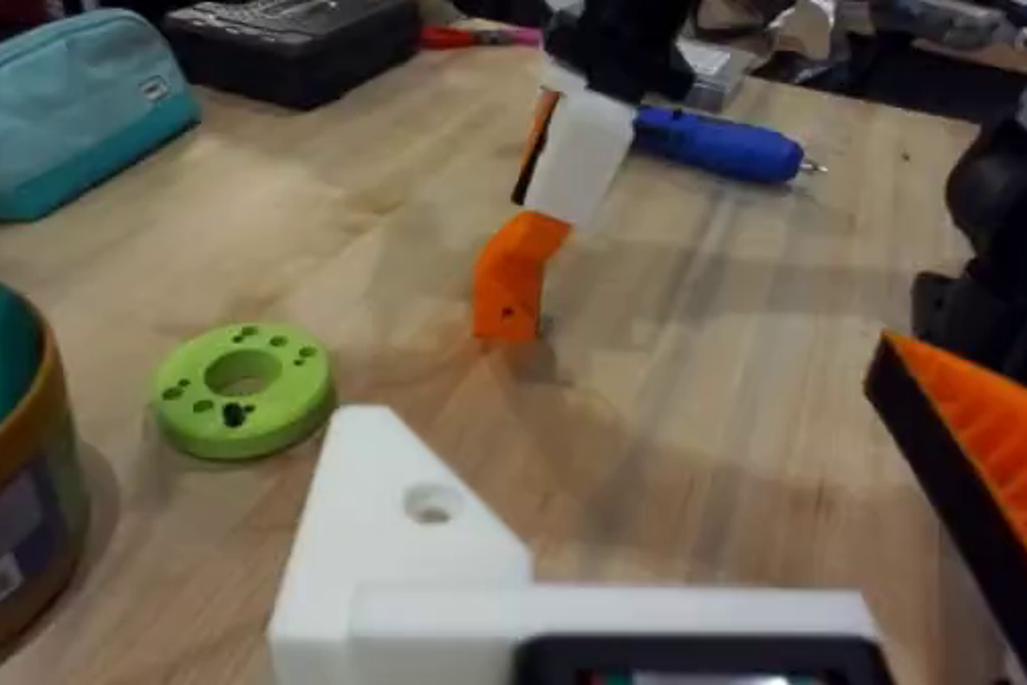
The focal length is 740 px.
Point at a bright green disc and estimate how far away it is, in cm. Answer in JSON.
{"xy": [245, 385], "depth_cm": 40.1}
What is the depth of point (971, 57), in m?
1.611
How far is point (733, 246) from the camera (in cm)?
56.8
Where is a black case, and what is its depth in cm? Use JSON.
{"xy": [293, 37], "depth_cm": 68.3}
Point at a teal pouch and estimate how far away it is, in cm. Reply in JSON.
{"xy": [37, 104], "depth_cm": 51.5}
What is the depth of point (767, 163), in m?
0.635
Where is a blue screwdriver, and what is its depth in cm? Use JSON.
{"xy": [718, 141], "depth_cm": 64.9}
